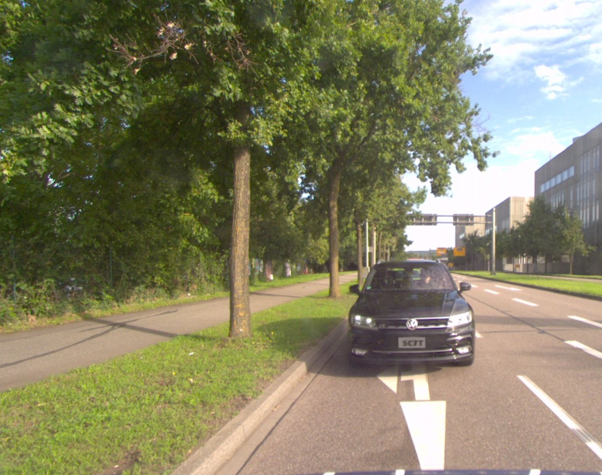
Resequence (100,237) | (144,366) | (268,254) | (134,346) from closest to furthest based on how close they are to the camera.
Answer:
(144,366)
(134,346)
(100,237)
(268,254)

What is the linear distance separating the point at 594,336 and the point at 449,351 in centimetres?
507

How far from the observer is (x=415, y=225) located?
40.5 meters

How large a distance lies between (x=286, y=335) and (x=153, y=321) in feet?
14.4

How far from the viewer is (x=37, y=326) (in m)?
10.2

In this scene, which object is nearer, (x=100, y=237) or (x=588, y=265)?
(x=100, y=237)

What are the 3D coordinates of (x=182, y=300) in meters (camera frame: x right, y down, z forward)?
(-3.91, 2.27, 15.49)

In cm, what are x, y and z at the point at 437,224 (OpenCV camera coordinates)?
(1449, -146, 3990)

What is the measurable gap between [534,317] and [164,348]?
31.4ft

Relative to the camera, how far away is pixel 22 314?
32.9 feet

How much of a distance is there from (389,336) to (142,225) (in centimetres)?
1090

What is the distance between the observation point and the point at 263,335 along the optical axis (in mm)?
9245

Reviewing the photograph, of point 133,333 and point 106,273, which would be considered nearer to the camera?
point 133,333

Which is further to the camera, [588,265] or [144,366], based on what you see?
[588,265]

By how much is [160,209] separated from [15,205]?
375 centimetres

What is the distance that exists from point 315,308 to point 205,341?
5849 millimetres

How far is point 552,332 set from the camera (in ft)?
26.1

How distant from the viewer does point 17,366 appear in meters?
7.19

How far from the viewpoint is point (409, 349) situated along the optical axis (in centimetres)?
499

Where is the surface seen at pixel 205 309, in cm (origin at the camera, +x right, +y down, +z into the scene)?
(-288, 240, 1414)

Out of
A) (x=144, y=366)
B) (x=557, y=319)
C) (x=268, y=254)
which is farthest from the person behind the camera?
(x=268, y=254)

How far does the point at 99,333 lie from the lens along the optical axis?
32.5 ft

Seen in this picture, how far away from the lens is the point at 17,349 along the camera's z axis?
839 cm
